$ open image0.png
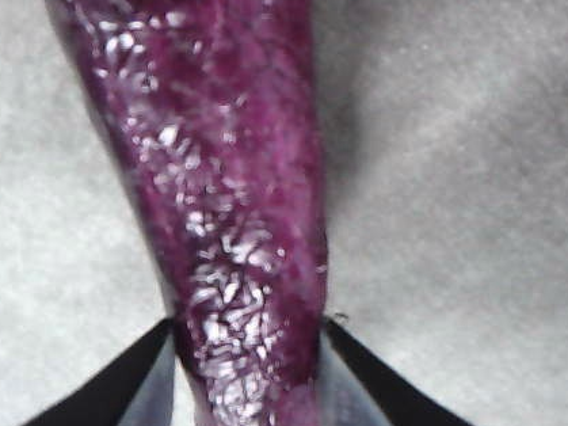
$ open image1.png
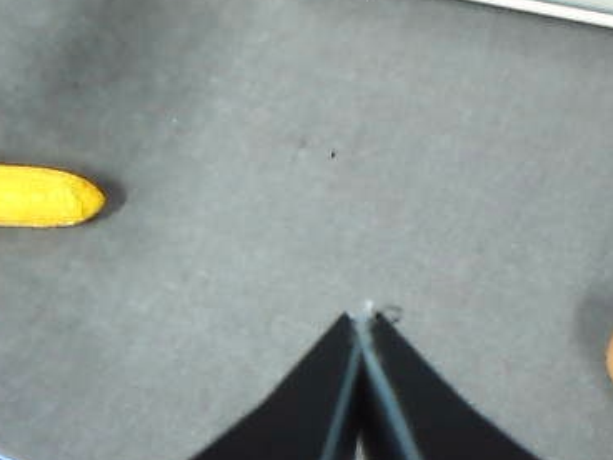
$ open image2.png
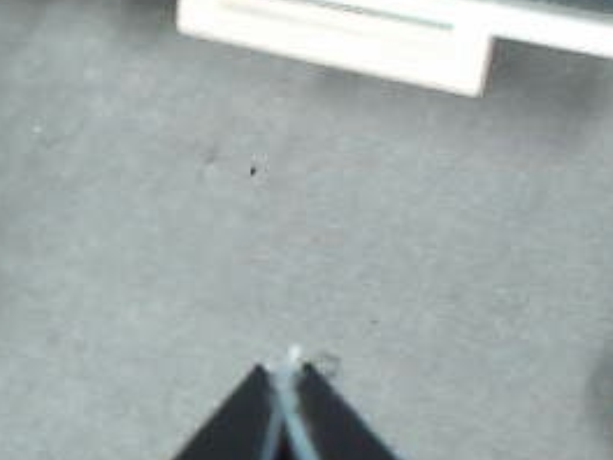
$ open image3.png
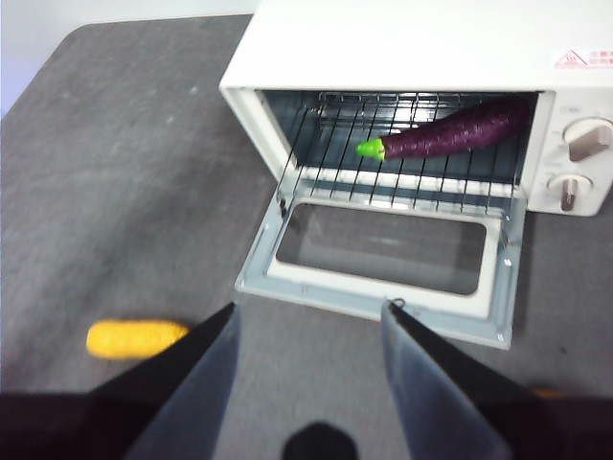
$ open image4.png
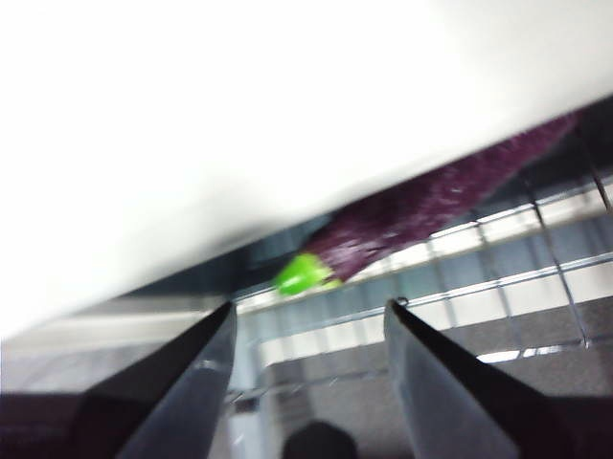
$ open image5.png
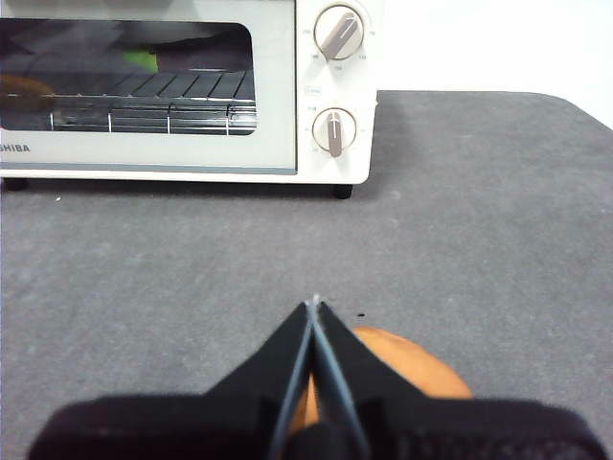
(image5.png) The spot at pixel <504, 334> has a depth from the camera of twenty-eight centimetres.
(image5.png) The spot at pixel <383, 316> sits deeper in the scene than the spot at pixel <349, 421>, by twenty-one centimetres.
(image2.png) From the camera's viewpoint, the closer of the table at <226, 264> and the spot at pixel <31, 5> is the table at <226, 264>.
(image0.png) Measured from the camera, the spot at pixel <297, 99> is ten centimetres away.
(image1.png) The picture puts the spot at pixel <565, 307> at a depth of forty-five centimetres.
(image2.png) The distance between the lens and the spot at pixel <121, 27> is fifty-nine centimetres.
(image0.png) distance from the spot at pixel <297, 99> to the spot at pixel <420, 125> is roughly five centimetres
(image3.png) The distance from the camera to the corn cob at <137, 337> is fifty centimetres.
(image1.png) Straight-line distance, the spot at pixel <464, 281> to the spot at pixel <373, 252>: six centimetres.
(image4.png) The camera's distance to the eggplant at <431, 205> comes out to seventeen centimetres.
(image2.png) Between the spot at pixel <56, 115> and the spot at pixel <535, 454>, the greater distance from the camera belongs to the spot at pixel <56, 115>.
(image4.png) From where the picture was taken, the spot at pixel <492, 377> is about nine centimetres away.
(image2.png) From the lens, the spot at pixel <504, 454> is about forty-six centimetres away.
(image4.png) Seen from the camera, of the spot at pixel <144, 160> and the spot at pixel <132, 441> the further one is the spot at pixel <144, 160>.
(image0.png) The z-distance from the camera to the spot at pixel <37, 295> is fifteen centimetres.
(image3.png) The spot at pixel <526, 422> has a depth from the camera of six centimetres.
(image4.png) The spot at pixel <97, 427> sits six centimetres from the camera.
